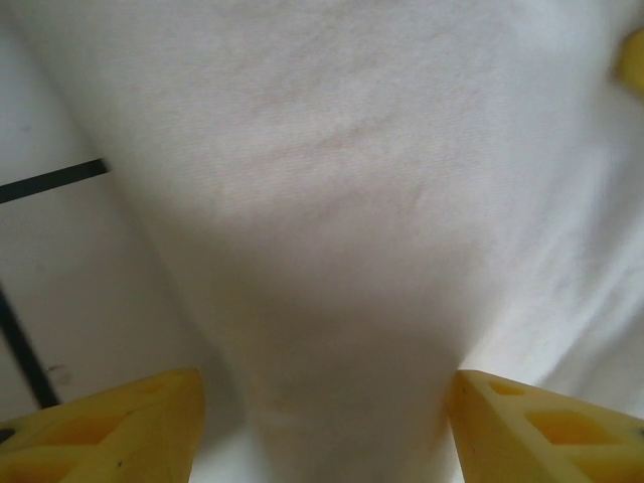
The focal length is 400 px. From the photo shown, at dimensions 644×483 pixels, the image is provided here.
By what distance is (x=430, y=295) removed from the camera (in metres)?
0.120

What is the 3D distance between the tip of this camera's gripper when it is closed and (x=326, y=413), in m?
0.018

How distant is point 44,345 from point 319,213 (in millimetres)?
74

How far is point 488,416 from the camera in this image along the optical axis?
0.242 feet

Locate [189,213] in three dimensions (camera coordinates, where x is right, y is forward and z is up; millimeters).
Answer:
(-33, 101, 8)

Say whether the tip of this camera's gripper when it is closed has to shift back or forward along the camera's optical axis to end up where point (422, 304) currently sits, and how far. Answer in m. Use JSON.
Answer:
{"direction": "forward", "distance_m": 0.025}

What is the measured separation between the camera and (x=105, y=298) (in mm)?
99

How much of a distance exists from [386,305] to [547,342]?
0.065 metres

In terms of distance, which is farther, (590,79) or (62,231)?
(590,79)

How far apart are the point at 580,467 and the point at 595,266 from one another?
11.0 cm

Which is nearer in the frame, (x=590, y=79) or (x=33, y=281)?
(x=33, y=281)

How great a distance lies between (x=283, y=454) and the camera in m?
0.107

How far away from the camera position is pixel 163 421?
0.240 feet

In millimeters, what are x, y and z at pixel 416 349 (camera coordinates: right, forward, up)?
(28, 116, -31)

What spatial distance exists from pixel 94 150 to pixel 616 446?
125mm

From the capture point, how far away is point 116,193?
10.3cm

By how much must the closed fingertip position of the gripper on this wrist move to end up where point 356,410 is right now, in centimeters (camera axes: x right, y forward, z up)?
(0.9, 1.5, -1.1)

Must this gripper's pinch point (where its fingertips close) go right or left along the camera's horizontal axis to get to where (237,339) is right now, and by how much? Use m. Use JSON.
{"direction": "left", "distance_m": 0.023}

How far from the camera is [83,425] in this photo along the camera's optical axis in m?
0.071

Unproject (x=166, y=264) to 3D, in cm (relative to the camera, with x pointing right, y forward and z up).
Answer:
(-4.1, 10.5, -0.5)

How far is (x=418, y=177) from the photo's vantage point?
120mm

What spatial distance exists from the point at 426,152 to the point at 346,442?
0.086m

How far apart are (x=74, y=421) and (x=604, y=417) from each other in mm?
93

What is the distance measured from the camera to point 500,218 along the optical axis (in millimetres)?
130

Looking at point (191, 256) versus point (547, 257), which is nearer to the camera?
point (191, 256)
